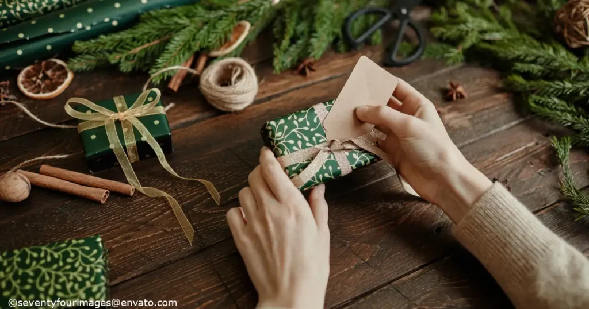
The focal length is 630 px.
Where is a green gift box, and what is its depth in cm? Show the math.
Pixel: (310, 138)
Edges: (265, 123), (373, 162)
Apparent span = √((373 - 265)² + (162 - 123)²) = 115 px
Real span ≈ 10.5 cm
Distance = focal length · real span / apparent span = 630 · 10.5 / 115 = 57.5 cm
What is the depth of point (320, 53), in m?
0.720
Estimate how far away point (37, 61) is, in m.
0.685
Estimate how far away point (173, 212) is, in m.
0.591
